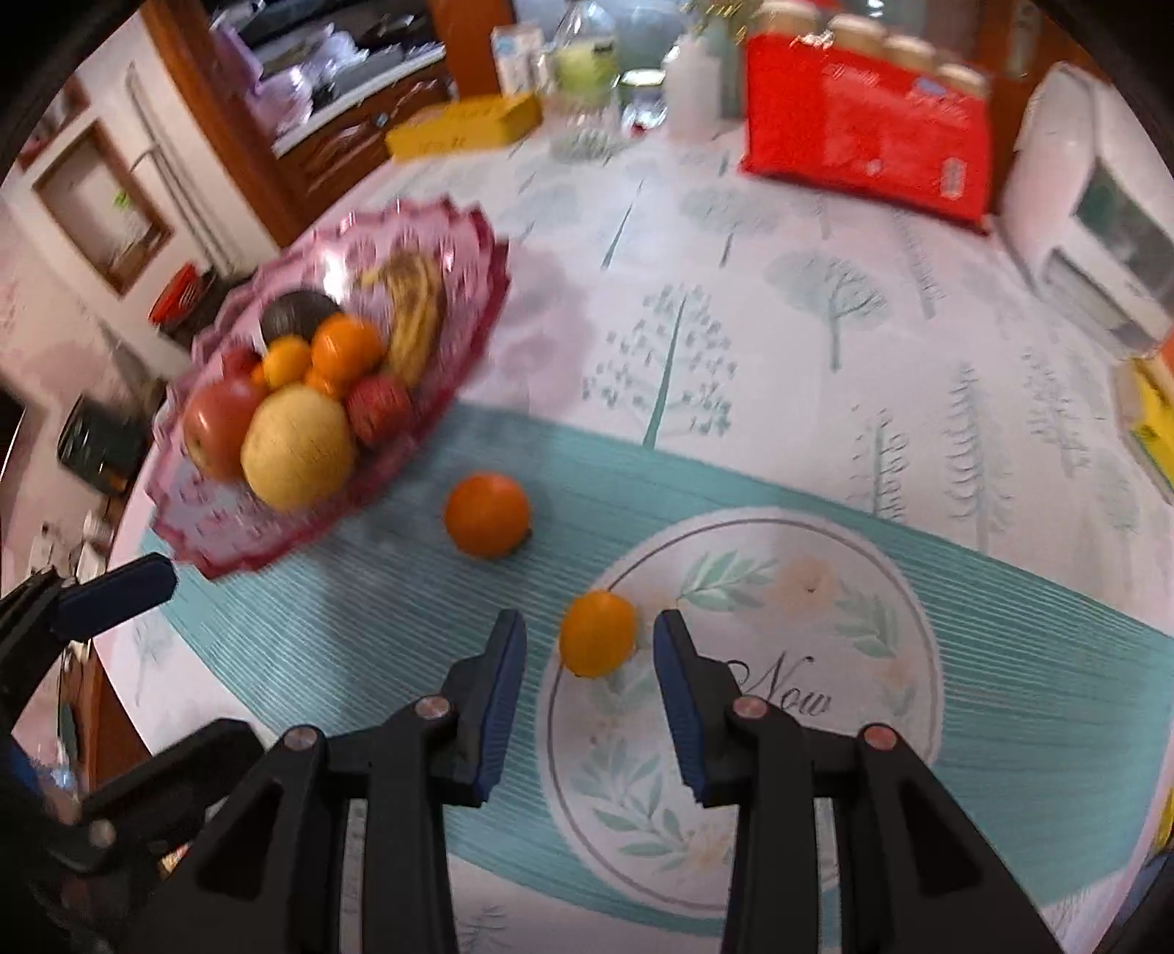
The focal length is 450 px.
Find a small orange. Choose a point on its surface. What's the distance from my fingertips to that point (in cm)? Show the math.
Where the fingertips would meet: at (592, 628), depth ≈ 12.9 cm
Small orange: at (596, 643), depth ≈ 17.2 cm
Ahead = object depth − fingertip depth = 17.2 − 12.9 = 4.3 cm
Right of the fingertips ≈ 0.2 cm
Down from the fingertips ≈ 1.8 cm
Total distance = √(ahead² + right² + down²) = √(4.3² + 0.2² + 1.8²) = 4.7 cm
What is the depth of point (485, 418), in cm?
24.7
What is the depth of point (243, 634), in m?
0.214
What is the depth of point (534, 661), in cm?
19.5
